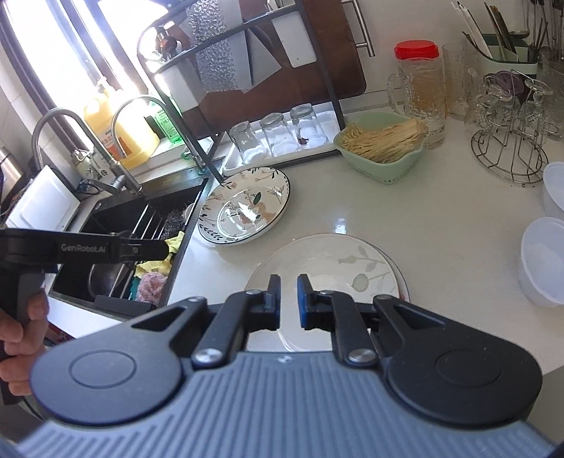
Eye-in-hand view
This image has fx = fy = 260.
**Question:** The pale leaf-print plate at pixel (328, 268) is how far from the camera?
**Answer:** Approximately 334mm.

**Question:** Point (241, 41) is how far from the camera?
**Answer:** Approximately 348mm.

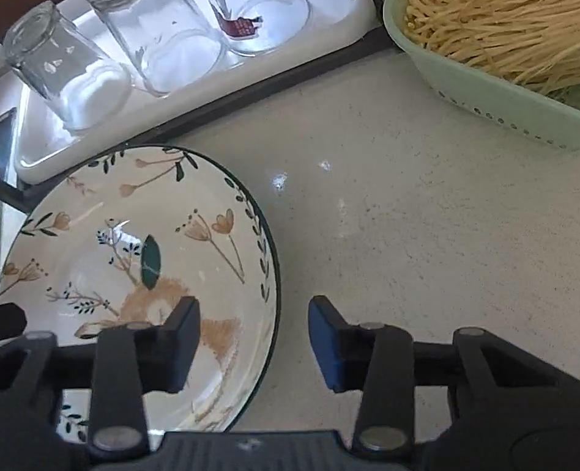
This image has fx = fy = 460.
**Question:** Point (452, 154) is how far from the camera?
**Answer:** Approximately 229mm.

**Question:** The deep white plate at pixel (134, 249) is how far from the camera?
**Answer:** Approximately 255mm.

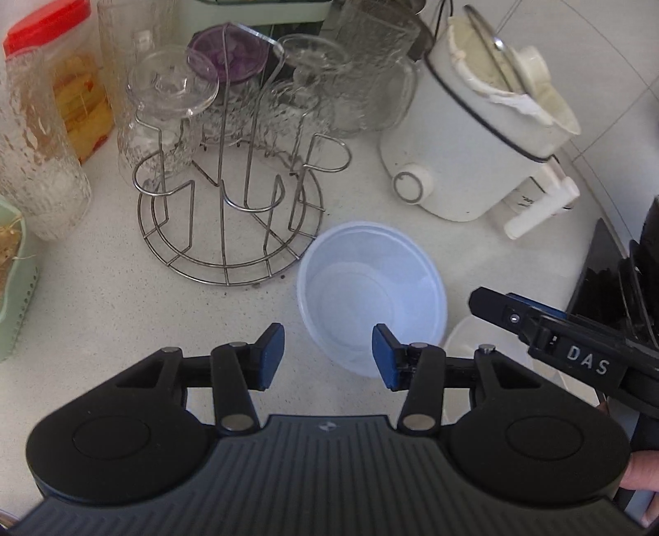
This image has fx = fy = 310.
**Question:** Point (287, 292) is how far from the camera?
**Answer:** Approximately 248mm.

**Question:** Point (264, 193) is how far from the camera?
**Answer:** Approximately 278mm.

